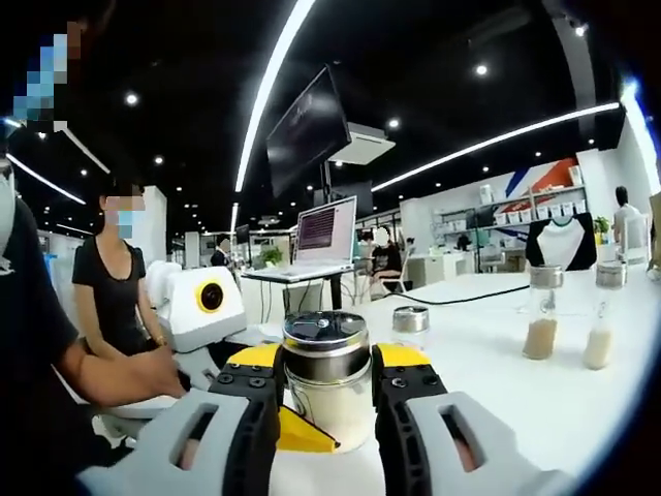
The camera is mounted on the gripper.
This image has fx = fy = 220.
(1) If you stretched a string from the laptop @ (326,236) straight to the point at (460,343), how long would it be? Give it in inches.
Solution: about 24 in
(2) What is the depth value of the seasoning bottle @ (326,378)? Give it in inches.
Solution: about 3 in
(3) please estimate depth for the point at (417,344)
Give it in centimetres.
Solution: about 21 cm
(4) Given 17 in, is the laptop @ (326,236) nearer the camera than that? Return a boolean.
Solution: false
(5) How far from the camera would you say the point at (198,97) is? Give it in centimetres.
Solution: about 197 cm
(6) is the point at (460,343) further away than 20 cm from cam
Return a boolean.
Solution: true
